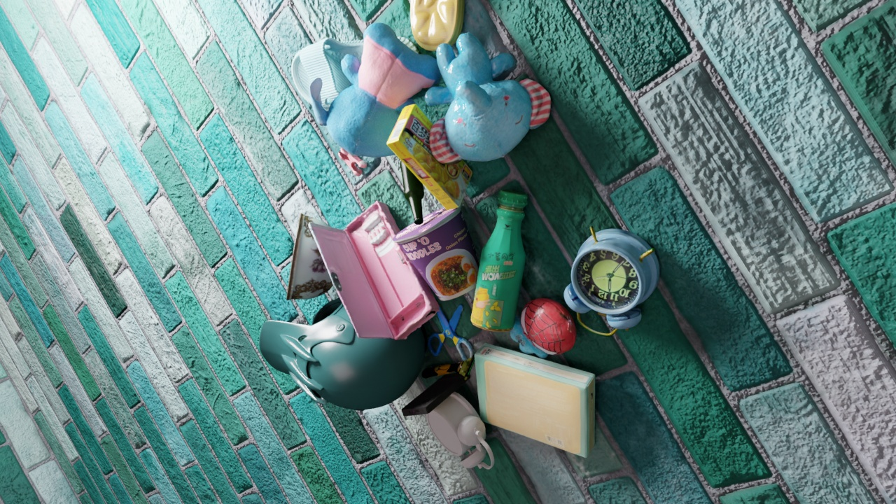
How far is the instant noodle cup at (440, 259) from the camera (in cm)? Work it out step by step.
Edge pixels: (427, 216), (468, 292)
True size ≈ 13.6 cm
Size in the image = sqrt((468 - 427)^2 + (292 - 216)^2) = 86 px
Focal length ≈ 640 px
Distance = focal length * true size / size in the image = 640 * 13.6 / 86 = 101.2 cm
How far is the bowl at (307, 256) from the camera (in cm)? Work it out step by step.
Edge pixels: (310, 217), (297, 299)
True size ≈ 15.2 cm
Size in the image = sqrt((310 - 297)^2 + (299 - 217)^2) = 83 px
Distance = focal length * true size / size in the image = 640 * 15.2 / 83 = 117.2 cm
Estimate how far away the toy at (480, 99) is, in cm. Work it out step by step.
Edge pixels: (467, 32), (467, 160)
True size ≈ 18.0 cm
Size in the image = 160 - 32 = 128 px
Distance = focal length * true size / size in the image = 640 * 18.0 / 128 = 90.0 cm
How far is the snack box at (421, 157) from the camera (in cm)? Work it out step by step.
Edge pixels: (397, 119), (463, 197)
True size ≈ 15.0 cm
Size in the image = sqrt((463 - 397)^2 + (197 - 119)^2) = 102 px
Distance = focal length * true size / size in the image = 640 * 15.0 / 102 = 94.1 cm
